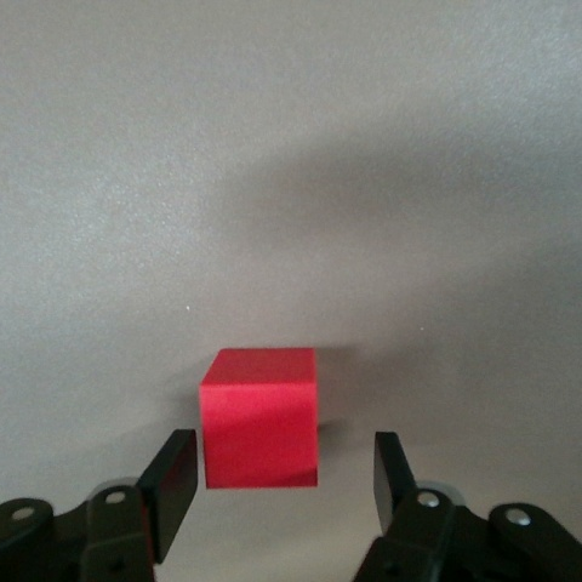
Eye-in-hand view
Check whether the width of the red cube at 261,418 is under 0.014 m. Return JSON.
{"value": false}

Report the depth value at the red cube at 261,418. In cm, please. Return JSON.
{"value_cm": 13.9}

